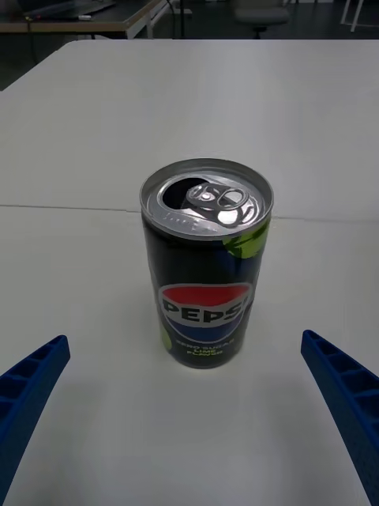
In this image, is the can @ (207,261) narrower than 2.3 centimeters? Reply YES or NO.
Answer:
NO.
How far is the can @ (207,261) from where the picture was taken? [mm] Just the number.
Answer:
115
